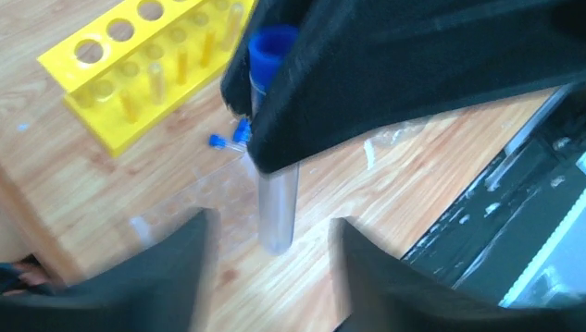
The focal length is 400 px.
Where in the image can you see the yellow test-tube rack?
[124, 74]

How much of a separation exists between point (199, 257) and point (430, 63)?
93 mm

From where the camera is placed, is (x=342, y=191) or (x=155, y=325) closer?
(x=155, y=325)

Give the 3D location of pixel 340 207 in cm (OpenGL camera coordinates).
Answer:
(5.2, -4.6, -44.5)

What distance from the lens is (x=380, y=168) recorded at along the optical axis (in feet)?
1.54

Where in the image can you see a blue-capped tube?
[279,195]

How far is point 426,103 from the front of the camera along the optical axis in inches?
3.38

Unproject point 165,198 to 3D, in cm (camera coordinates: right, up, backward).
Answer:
(-12.8, -3.3, -39.4)

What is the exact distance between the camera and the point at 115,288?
0.246 ft

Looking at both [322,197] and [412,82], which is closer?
[412,82]

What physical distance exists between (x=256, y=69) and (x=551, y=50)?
60 mm

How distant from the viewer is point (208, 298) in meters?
0.39

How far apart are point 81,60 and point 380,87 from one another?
0.31 meters

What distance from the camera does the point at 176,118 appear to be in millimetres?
415

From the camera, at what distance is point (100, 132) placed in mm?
377

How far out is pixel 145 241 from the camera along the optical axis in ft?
1.21

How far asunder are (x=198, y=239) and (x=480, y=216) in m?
0.45

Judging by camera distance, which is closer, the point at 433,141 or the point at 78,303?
the point at 78,303

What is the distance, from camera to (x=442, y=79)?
8.3 centimetres
